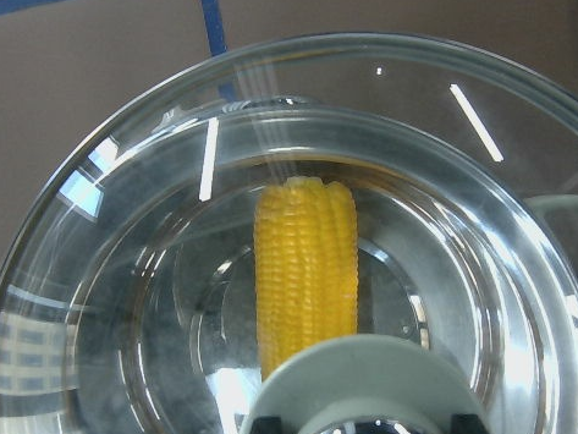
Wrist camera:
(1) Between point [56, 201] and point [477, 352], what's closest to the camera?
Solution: Point [56, 201]
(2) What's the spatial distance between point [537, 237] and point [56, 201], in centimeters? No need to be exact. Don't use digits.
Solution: Eighteen centimetres
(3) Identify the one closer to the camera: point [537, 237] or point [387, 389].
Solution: Point [387, 389]
